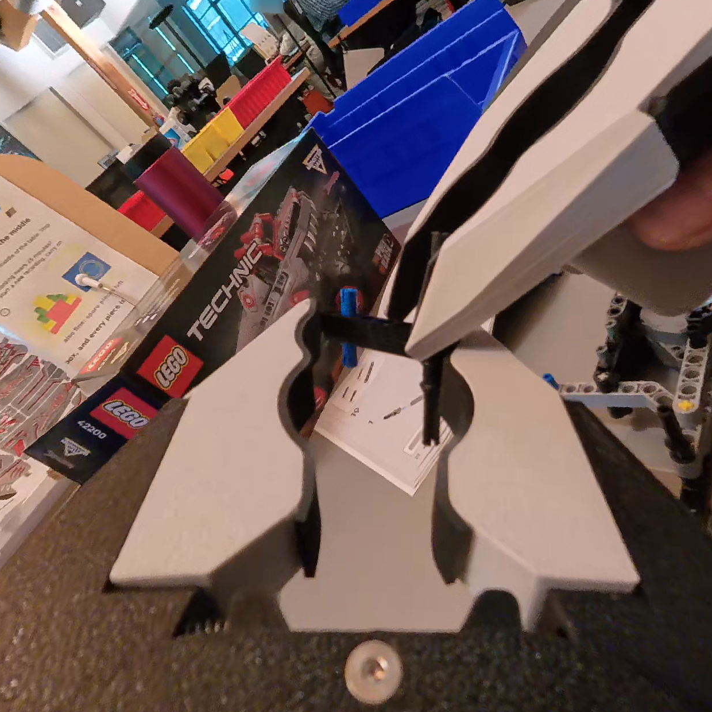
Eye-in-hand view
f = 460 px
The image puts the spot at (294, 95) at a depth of 2167 mm.
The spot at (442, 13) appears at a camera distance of 3763 mm.
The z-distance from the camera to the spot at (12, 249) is 393 mm.
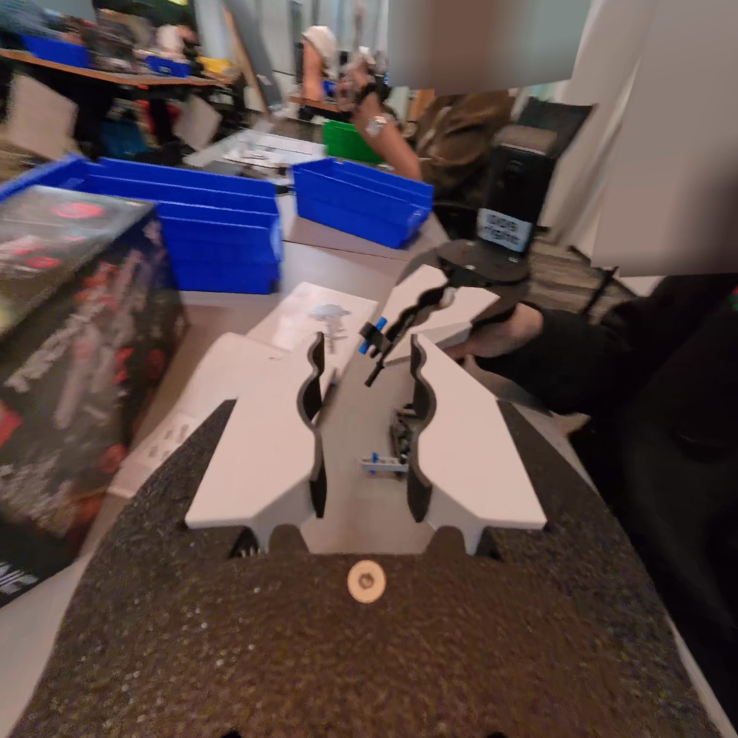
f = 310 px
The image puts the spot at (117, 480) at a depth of 241 mm.
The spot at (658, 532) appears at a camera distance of 258 mm.
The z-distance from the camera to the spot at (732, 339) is 243 mm.
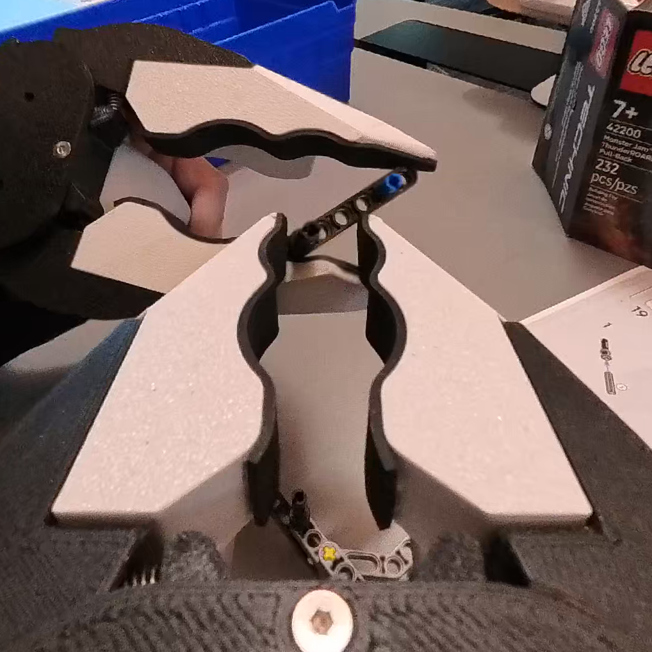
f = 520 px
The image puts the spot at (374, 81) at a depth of 527 mm.
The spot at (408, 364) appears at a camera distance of 86 mm.
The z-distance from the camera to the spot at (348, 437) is 258 mm.
